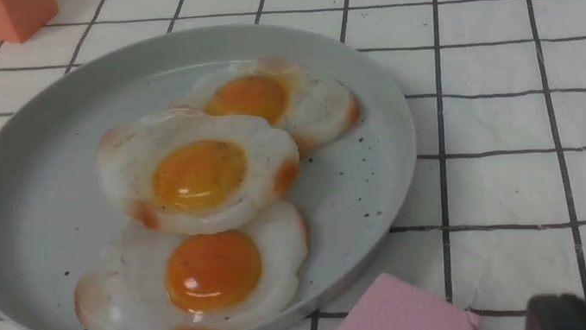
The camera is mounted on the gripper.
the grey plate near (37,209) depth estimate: 34.4 cm
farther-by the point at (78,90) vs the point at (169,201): 6.7 cm
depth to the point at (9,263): 31.7 cm
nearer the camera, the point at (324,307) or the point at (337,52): The point at (324,307)
